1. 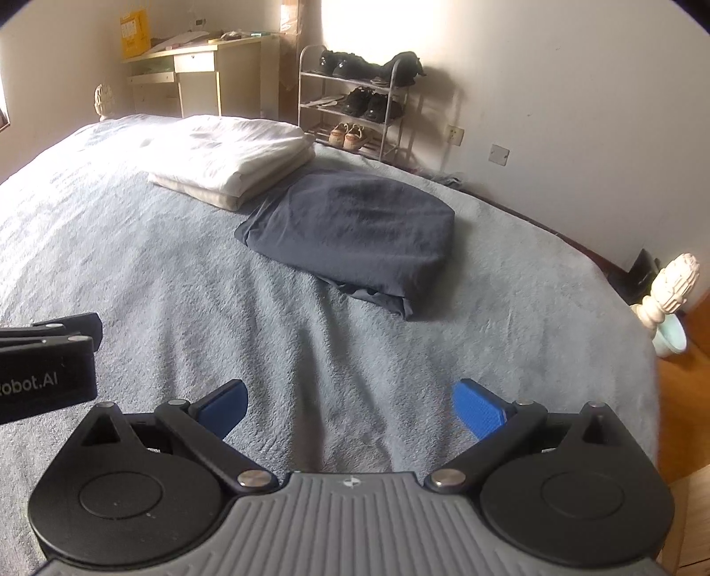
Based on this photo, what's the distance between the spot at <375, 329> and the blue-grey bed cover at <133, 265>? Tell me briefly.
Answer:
~33.4 cm
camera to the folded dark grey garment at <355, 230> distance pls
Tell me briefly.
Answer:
The camera is 41.9 cm from the folded dark grey garment at <355, 230>.
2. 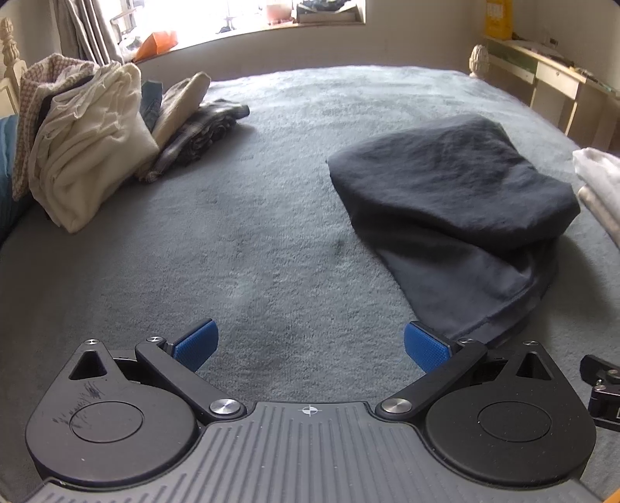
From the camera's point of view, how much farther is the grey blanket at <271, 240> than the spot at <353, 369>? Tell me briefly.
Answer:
8.5 cm.
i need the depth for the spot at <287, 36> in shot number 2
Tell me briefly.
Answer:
119.4 cm or so.
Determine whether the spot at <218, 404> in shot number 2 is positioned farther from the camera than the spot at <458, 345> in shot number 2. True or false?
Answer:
false
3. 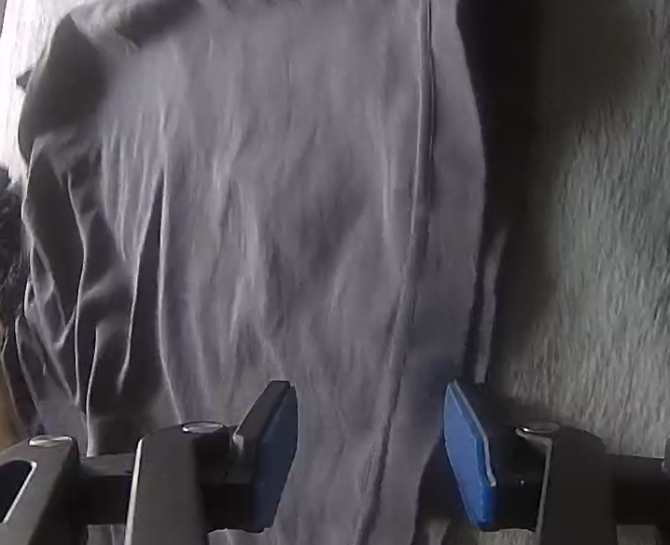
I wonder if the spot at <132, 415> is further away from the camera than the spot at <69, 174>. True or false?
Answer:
false
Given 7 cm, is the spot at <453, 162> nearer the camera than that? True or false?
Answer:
false
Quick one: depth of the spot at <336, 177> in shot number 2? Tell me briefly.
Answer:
Around 27.0 cm.
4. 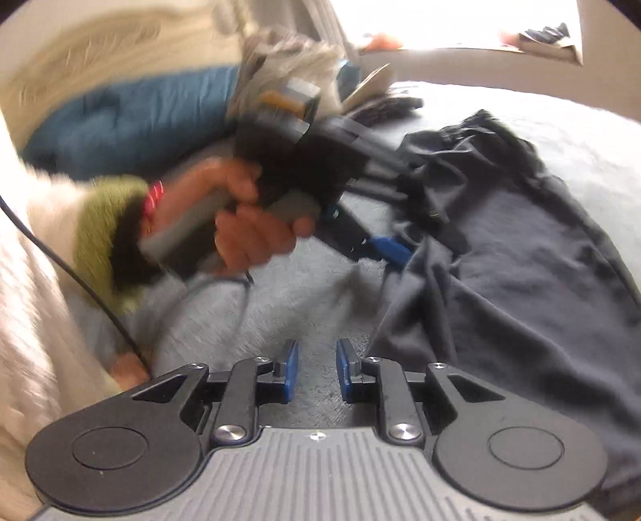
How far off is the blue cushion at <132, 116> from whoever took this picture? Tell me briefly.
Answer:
The depth is 70.1 cm.
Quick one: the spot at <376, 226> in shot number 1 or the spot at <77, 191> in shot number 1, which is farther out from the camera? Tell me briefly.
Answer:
The spot at <77, 191> in shot number 1 is the more distant one.
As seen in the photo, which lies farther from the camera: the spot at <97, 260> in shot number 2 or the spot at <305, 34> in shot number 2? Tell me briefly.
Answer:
My answer is the spot at <305, 34> in shot number 2.
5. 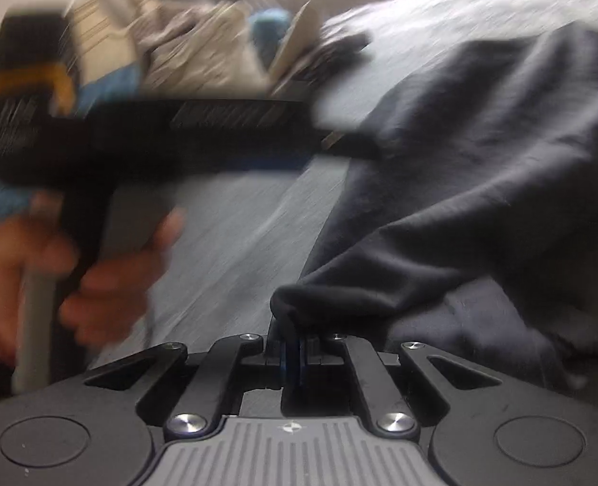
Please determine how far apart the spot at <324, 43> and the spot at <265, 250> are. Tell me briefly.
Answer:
About 40.5 cm apart.
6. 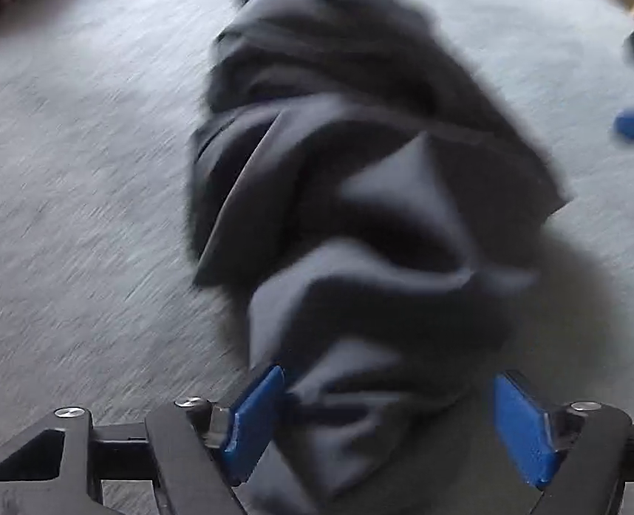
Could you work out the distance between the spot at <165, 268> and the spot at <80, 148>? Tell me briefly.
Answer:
My estimate is 8.8 cm.
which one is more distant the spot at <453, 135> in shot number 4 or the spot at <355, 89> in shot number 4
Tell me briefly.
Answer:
That would be the spot at <355, 89> in shot number 4.
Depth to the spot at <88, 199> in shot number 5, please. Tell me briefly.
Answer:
Roughly 13.2 cm.
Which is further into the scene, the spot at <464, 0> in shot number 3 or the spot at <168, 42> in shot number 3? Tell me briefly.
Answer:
The spot at <168, 42> in shot number 3.
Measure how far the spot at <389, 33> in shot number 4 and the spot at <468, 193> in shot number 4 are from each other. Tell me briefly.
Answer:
Somewhere around 184.4 cm.
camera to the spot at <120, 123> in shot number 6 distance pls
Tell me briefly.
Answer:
Looks like 26.1 cm.
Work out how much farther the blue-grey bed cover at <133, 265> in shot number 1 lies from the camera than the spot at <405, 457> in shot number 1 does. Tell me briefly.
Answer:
11.0 cm more distance.
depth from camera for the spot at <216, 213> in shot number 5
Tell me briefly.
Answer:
Close to 43.6 cm.
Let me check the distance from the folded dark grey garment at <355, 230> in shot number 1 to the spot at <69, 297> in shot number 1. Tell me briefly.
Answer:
Estimated: 41.4 cm.
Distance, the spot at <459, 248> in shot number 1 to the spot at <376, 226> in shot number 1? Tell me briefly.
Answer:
Close to 13.0 cm.
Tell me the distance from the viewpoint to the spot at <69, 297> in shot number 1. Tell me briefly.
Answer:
About 33.5 cm from the camera.
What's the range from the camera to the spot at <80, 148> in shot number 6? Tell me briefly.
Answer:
About 24.3 cm.
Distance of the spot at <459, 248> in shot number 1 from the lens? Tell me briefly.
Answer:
Maybe 46.2 cm.
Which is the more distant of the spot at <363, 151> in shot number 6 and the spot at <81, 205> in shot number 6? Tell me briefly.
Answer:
I'd go with the spot at <81, 205> in shot number 6.
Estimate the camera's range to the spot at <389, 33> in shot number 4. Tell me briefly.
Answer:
140.7 cm from the camera.
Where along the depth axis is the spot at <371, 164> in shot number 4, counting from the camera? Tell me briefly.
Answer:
Depth: 17.4 cm.
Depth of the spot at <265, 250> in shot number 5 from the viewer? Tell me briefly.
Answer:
That's 32.9 cm.
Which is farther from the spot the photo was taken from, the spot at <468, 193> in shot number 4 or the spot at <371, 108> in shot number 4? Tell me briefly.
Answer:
My answer is the spot at <371, 108> in shot number 4.
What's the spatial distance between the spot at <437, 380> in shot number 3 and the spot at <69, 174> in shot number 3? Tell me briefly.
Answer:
Around 32.5 cm, point to point.
